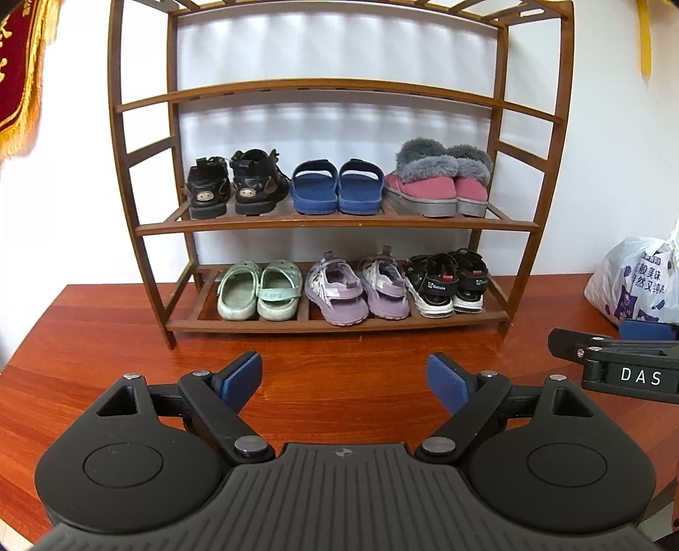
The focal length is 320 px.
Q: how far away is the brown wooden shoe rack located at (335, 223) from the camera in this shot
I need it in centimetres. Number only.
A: 44.7
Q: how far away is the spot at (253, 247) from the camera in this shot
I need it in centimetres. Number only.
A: 70.9
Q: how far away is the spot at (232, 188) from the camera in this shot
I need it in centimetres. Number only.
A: 51.4
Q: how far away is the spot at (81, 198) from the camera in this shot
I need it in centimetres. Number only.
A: 58.1
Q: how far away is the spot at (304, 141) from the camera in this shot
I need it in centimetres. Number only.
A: 59.5
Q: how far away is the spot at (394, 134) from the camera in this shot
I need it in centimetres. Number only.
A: 60.4
